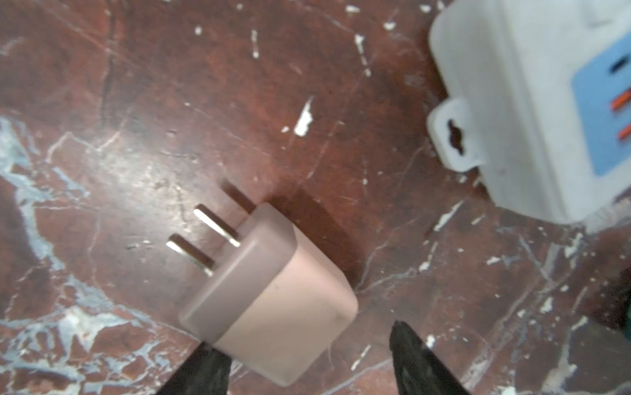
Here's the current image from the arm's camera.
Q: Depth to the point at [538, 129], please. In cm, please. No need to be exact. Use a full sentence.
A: The point at [538, 129] lies at roughly 7 centimeters from the camera.
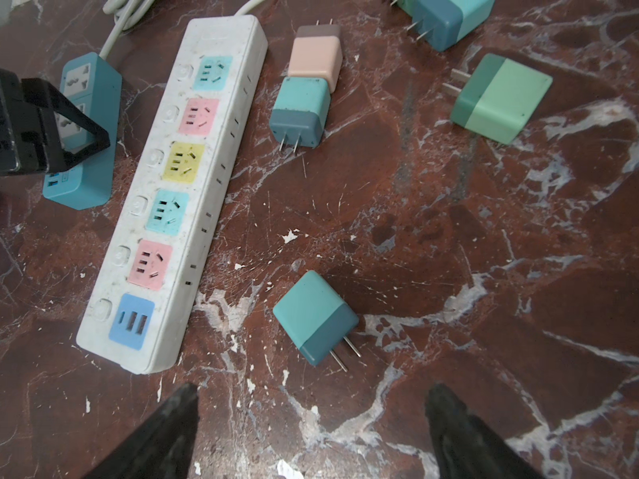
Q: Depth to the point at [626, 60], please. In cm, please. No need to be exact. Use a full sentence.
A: The point at [626, 60] lies at roughly 20 centimeters from the camera.
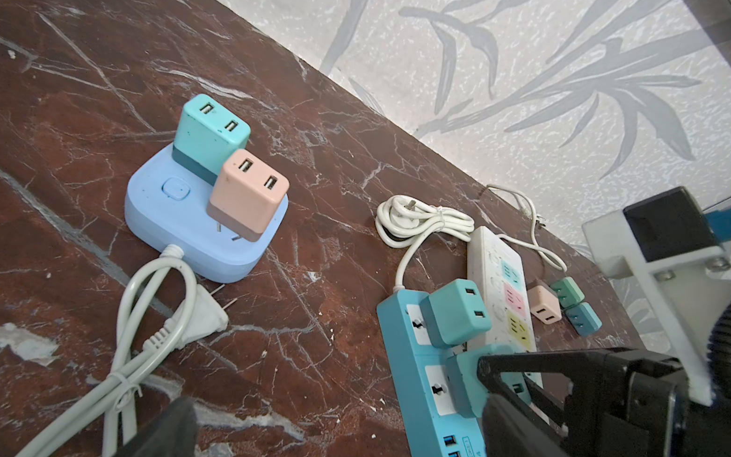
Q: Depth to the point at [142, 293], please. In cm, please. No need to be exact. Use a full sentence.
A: The point at [142, 293] lies at roughly 17 centimeters from the camera.
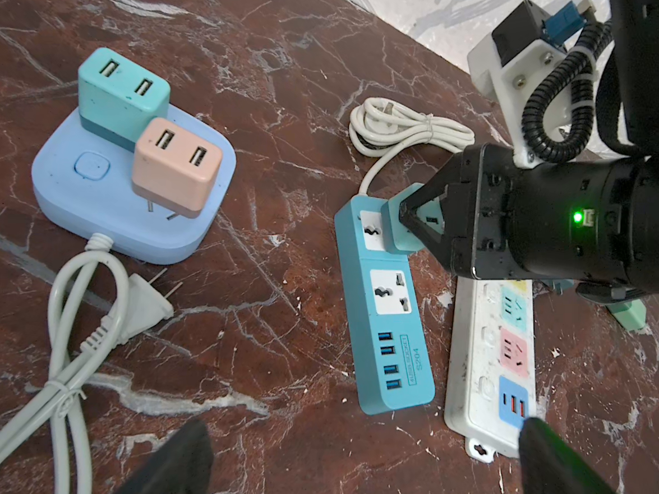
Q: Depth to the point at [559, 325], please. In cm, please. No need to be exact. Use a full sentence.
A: The point at [559, 325] lies at roughly 43 centimeters from the camera.
